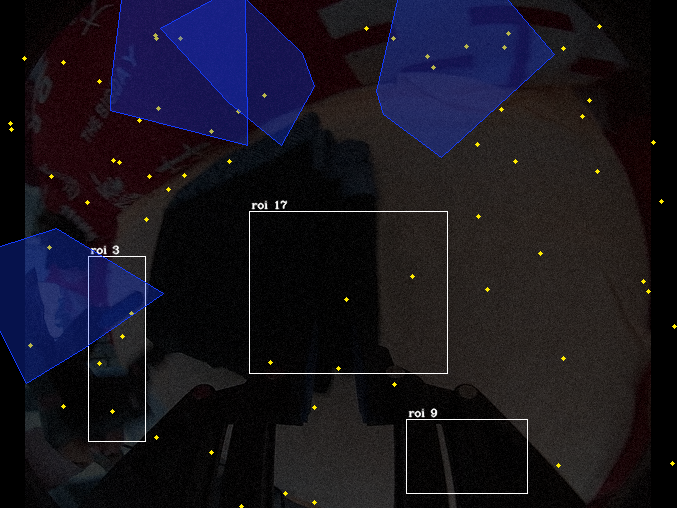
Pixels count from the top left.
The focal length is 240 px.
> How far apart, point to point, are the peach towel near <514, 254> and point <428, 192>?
8.3cm
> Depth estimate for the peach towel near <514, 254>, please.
13.7cm
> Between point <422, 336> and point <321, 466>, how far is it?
16.5cm
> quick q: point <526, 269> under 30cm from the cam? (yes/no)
yes
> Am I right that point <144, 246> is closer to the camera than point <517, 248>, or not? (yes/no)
no
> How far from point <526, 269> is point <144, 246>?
60.1cm
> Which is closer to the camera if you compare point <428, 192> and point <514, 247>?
point <514, 247>
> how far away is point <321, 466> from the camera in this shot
17.2cm
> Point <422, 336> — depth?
15.8cm
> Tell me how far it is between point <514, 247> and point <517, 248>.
0.2cm
